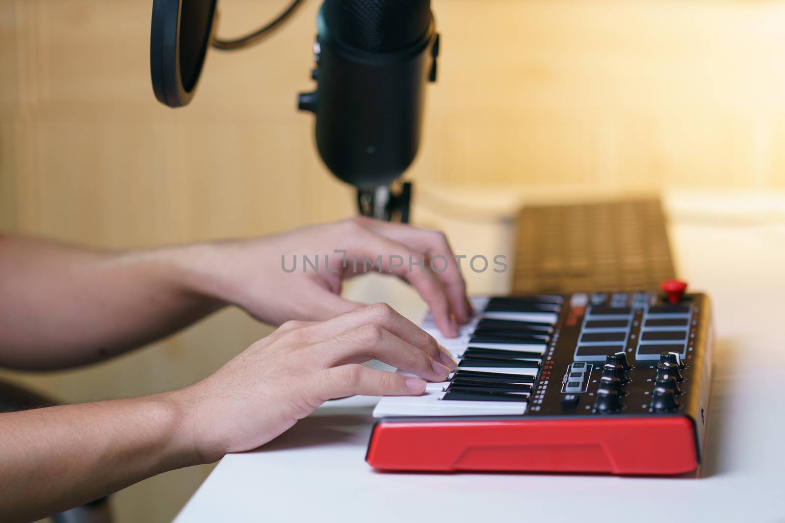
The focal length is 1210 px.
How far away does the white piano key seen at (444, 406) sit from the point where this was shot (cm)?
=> About 67.3 cm.
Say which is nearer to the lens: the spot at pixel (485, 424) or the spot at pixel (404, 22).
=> The spot at pixel (485, 424).
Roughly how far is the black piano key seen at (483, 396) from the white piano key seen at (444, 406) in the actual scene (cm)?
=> About 2.3 cm.
